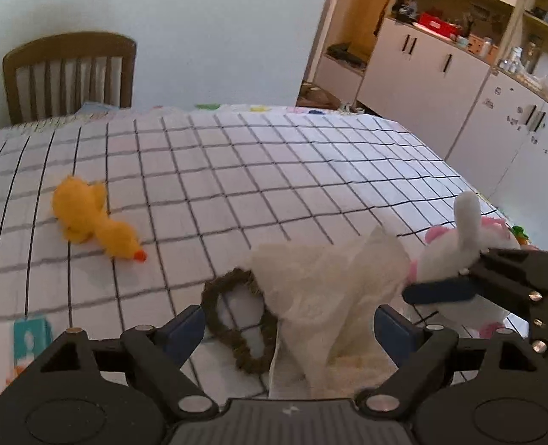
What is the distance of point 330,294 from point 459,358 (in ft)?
0.398

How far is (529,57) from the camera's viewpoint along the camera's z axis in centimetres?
140.4

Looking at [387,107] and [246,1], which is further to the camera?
[387,107]

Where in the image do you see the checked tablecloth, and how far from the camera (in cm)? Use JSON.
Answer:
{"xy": [250, 171], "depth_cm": 36.0}

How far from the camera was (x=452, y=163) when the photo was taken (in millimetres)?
1939

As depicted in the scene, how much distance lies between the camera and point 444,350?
74mm

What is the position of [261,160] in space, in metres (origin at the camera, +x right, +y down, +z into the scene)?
(-0.015, -0.076, 0.384)

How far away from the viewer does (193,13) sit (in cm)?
89.3

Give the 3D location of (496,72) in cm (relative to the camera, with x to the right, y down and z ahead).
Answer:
(137.8, -96.1, 147.7)

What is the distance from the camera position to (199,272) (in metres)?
0.244

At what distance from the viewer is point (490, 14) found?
1.585 meters

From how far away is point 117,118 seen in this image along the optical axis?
39.2 cm

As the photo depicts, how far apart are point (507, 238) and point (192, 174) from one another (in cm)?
31.1

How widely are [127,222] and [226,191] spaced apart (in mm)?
106

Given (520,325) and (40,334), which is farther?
(520,325)

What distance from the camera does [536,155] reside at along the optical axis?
139.4cm

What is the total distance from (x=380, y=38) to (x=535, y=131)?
1431 mm

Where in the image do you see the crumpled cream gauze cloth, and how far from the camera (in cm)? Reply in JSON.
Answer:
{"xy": [327, 286], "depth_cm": 19.8}
